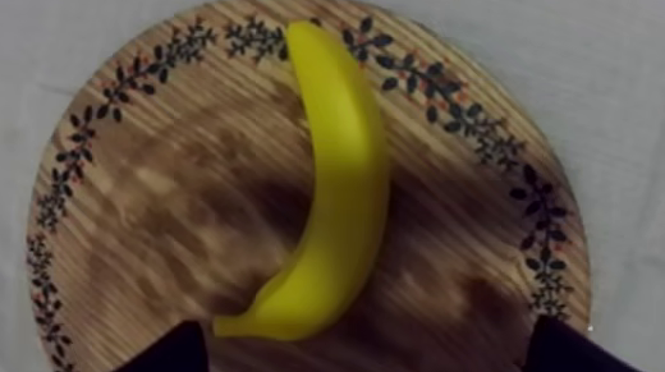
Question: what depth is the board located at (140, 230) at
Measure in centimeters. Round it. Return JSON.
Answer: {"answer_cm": 26}

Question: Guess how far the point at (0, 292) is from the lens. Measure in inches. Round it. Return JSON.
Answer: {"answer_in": 13}

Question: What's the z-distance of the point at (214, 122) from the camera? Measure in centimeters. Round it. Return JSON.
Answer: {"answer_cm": 24}

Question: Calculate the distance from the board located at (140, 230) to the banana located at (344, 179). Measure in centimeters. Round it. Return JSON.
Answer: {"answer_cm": 13}

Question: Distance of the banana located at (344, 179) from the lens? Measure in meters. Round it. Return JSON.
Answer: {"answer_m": 0.21}

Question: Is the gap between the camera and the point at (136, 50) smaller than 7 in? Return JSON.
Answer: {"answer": false}

